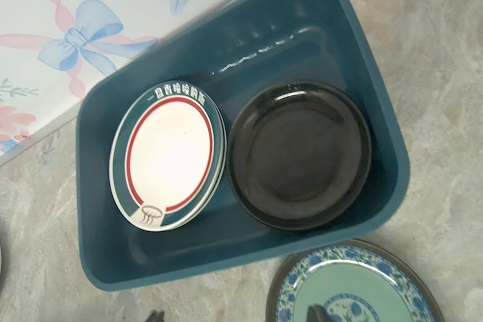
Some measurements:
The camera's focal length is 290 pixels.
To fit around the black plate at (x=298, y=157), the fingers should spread 14.8 cm.
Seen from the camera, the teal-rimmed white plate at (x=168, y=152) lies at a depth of 37.2 cm.
